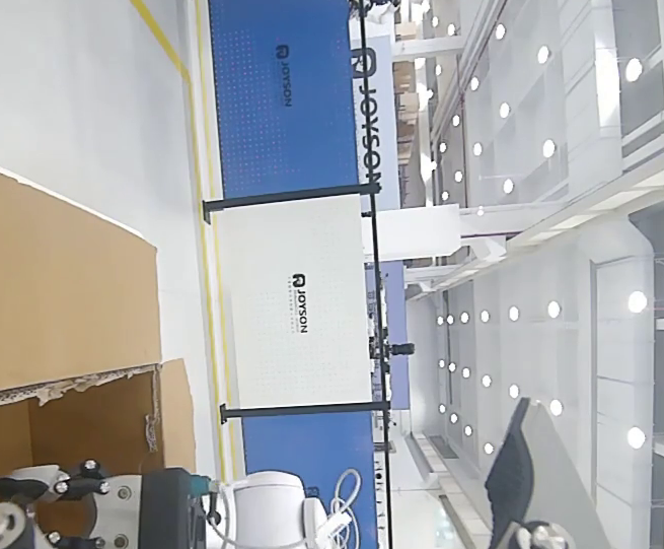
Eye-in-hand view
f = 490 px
In this picture, how far from the camera is the spot at [535, 57], in meters? Just the number.
6.05
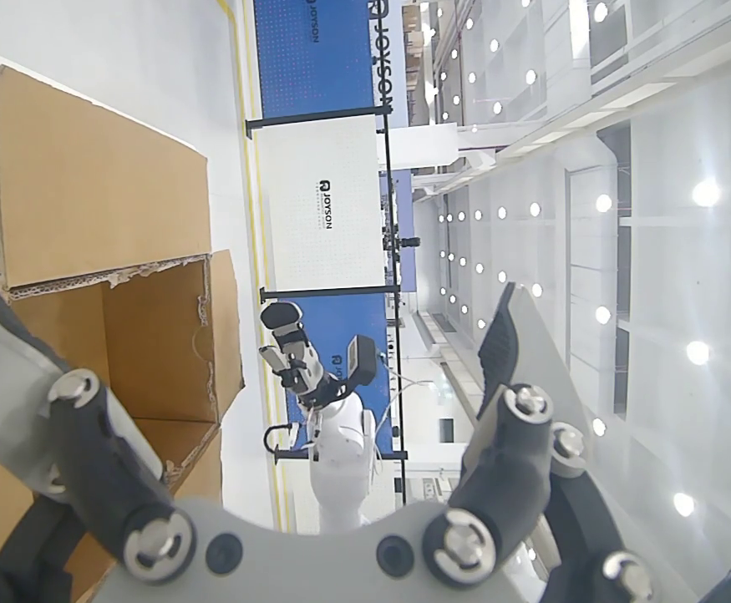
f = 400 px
In this picture, how far from the camera is the spot at [449, 56], in meters? Just the number.
6.54
